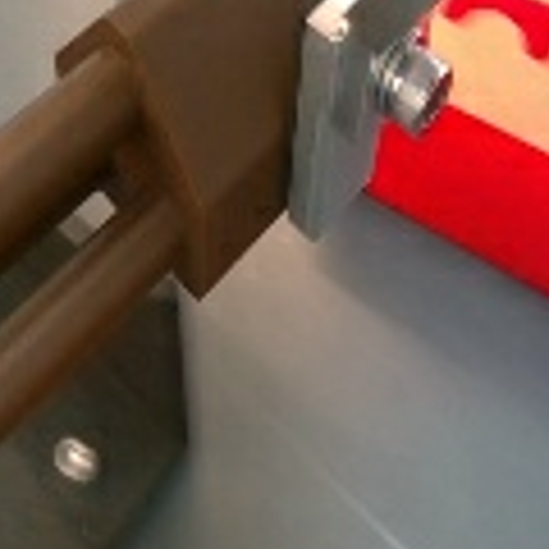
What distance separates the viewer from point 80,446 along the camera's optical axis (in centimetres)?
22.5

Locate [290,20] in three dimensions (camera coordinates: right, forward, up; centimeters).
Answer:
(0.3, 12.5, 3.4)

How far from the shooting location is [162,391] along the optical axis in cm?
21.3

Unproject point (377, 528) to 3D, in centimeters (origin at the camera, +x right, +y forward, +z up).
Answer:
(3.2, 23.2, -6.0)

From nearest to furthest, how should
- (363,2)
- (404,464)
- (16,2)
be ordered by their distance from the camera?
(363,2) → (404,464) → (16,2)

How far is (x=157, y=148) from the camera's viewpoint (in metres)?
0.119

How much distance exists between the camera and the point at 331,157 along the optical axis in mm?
124

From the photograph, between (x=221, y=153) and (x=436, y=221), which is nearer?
(x=221, y=153)

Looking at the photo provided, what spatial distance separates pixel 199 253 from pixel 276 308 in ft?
0.463

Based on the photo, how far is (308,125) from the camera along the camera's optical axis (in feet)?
0.400

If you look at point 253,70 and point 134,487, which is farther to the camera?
point 134,487

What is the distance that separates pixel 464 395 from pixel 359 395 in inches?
1.43

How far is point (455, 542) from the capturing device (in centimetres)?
23.1

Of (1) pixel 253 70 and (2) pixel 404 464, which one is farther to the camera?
(2) pixel 404 464

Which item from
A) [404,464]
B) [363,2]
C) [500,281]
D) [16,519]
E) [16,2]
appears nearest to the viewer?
[363,2]

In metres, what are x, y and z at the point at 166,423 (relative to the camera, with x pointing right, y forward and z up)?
(-0.034, 0.226, -0.035)

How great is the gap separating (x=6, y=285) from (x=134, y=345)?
0.072 m

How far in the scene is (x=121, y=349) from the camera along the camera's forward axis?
21.9 cm

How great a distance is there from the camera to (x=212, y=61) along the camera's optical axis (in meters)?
0.118

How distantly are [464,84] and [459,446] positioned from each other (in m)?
0.092

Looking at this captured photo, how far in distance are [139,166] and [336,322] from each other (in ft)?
0.494

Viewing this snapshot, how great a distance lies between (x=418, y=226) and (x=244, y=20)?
17.7 centimetres

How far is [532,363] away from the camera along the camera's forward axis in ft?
0.859
